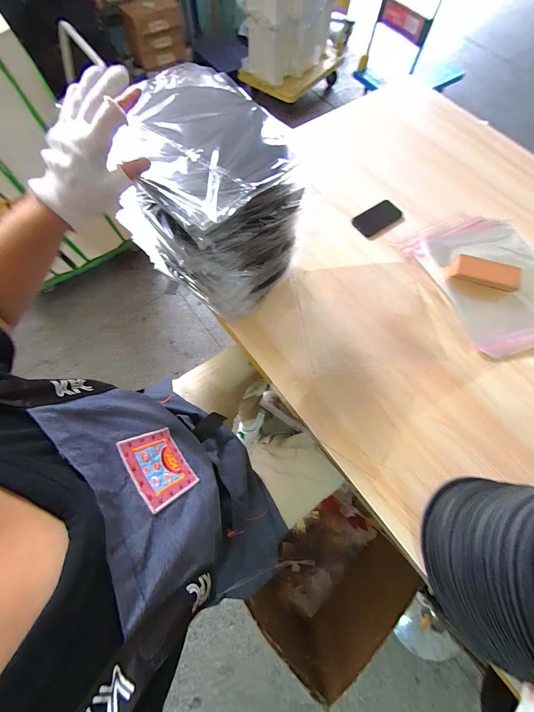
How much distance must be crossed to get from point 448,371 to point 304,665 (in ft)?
3.079

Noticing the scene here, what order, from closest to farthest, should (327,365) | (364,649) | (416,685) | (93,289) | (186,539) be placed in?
1. (186,539)
2. (327,365)
3. (364,649)
4. (416,685)
5. (93,289)

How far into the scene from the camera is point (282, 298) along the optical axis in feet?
2.039

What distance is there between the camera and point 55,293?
4.839 ft

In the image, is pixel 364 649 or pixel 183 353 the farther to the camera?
pixel 183 353

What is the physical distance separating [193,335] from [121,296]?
520 mm

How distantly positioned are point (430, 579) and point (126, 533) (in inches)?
21.06

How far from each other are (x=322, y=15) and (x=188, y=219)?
8.251 feet

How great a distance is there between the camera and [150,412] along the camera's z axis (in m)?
0.331

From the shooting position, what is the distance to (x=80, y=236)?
1.262 metres

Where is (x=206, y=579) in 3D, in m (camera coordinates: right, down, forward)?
(-0.061, 0.226, 0.250)

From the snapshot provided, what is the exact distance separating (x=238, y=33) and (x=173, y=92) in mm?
2384

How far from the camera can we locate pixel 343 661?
2.282ft

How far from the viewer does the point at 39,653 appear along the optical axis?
5.29 inches

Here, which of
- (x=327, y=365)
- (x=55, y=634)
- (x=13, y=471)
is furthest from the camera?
(x=327, y=365)

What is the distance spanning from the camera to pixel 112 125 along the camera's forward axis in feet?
0.888

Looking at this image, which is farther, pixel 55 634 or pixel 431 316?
pixel 431 316

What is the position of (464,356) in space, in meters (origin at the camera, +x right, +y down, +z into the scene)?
(0.469, 0.000, 0.589)

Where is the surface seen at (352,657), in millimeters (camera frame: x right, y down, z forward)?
(239, 840, 691)

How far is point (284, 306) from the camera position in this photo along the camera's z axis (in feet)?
2.037

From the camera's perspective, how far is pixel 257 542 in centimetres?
46.2

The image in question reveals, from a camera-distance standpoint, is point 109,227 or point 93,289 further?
point 93,289

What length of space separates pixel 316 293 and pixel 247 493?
0.482 metres
